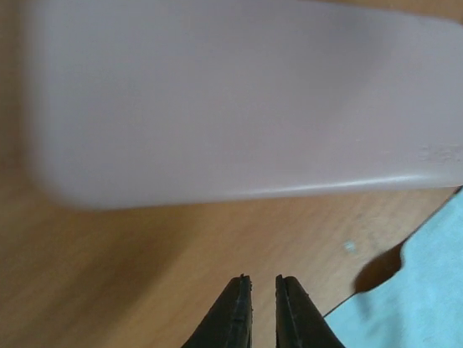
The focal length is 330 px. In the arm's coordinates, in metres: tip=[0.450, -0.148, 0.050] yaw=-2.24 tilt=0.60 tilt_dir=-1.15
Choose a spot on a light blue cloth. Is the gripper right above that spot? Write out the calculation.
Light blue cloth: at (449, 317)
Spot straight below the gripper: (235, 273)
Gap right in the picture ≈ 0.108 m
Gap up in the picture ≈ -0.028 m
Picture right, in the arm's axes = (cos(yaw), sin(yaw)) = (cos(-2.24), sin(-2.24)) = (-0.620, -0.784)
Picture up, in the arm's axes = (-sin(yaw), cos(yaw)) = (0.784, -0.620)
Move = gap right * picture right + gap up * picture up = 0.108 * (-0.620, -0.784) + (-0.028) * (0.784, -0.620) = (-0.089, -0.067) m
New position = tip + move = (0.450, -0.148) + (-0.089, -0.067) = (0.361, -0.215) m
Distance to move = sqrt((-0.089)^2 + (-0.067)^2) = 0.111 m
Lined up (within 0.02 m)? 0.111 >= 0.02, so no
